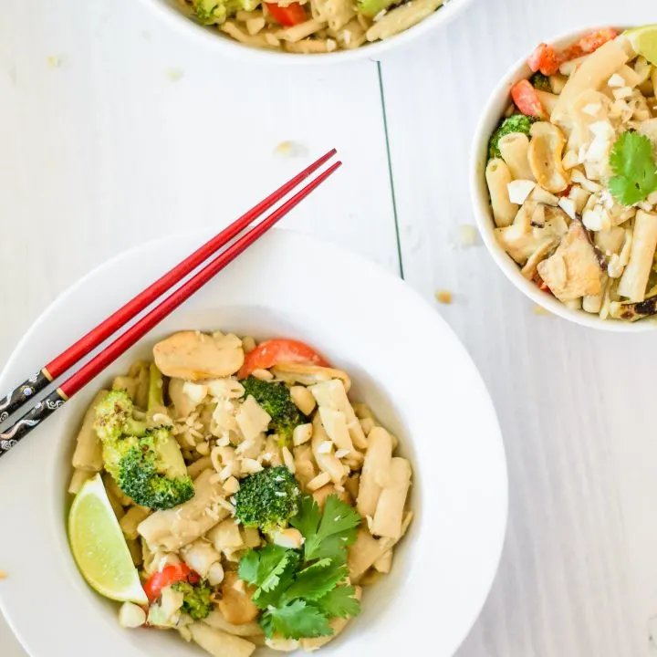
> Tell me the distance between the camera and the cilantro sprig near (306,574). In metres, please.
0.681 m
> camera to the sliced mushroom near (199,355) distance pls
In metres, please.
0.707 m
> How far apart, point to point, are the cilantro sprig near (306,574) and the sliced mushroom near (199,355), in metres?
0.114 m
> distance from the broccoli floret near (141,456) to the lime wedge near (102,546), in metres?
0.047 m
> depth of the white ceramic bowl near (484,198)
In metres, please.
0.742 m
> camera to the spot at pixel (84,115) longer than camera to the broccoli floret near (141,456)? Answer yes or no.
yes
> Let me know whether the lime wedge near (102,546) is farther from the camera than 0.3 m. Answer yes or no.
yes
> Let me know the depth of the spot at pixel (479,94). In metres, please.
0.799 m
